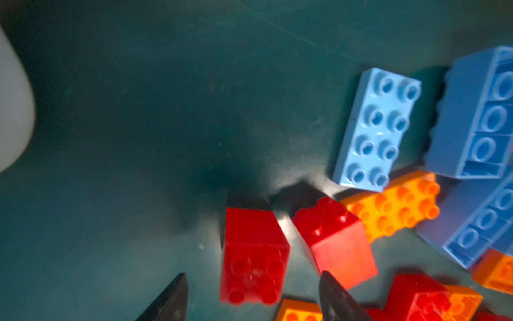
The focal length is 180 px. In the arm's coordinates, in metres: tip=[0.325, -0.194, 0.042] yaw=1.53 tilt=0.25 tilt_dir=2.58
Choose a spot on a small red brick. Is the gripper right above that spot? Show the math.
Small red brick: at (253, 249)
Going straight down, the gripper lands at: (253, 272)
Offset right in the picture ≈ -0.001 m
Offset up in the picture ≈ 0.017 m
Picture right, in the arm's axes = (cos(yaw), sin(yaw)) = (cos(1.53), sin(1.53)) = (0.041, 0.999)
Picture up, in the arm's axes = (-sin(yaw), cos(yaw)) = (-0.999, 0.041)
Move = offset right · picture right + offset up · picture up = -0.001 · (0.041, 0.999) + 0.017 · (-0.999, 0.041) = (-0.017, 0.000) m
Goal = tip + move = (0.325, -0.194) + (-0.017, 0.000) = (0.308, -0.194) m
Distance to move = √((-0.017)² + 0.000²) = 0.017 m
Lined up (within 0.02 m)? 0.017 < 0.02, so yes
